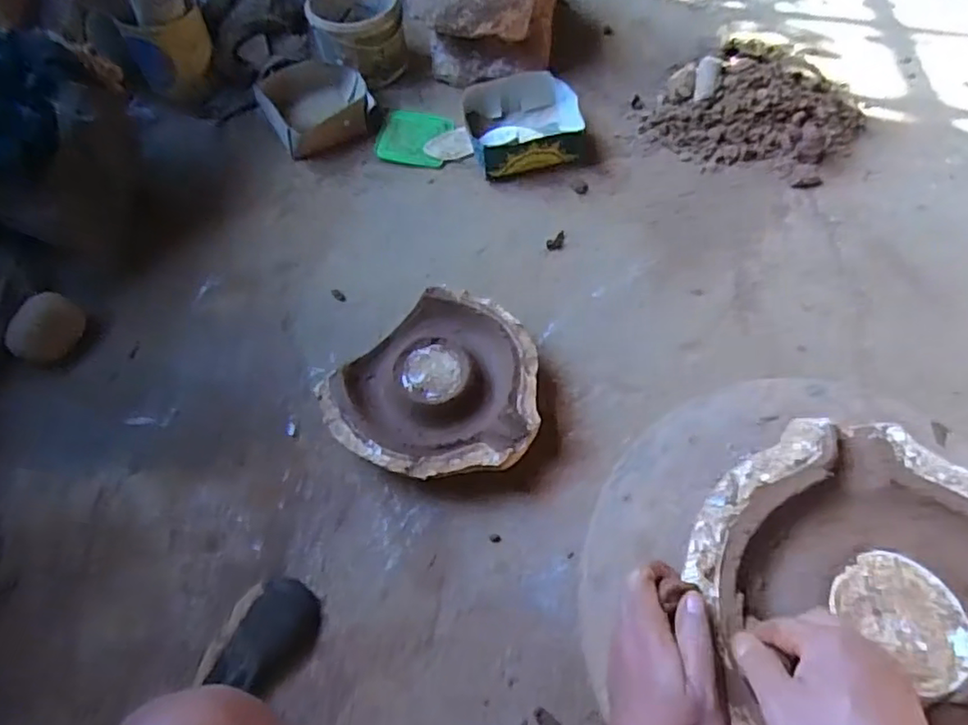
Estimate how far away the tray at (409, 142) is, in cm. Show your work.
Endpoints: (374, 151), (442, 162)
Actual size ≈ 13.1 cm
Size in pixels = √((442 - 374)² + (162 - 151)²) = 69 px
Focal length ≈ 610 px
Depth = focal length × actual size / size in pixels = 610 × 13.1 / 69 = 115.8 cm
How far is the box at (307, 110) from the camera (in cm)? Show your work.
Endpoints: (269, 123), (366, 85)
Actual size ≈ 20.1 cm
Size in pixels = √((366 - 269)² + (123 - 85)²) = 104 px
Depth = focal length × actual size / size in pixels = 610 × 20.1 / 104 = 117.9 cm
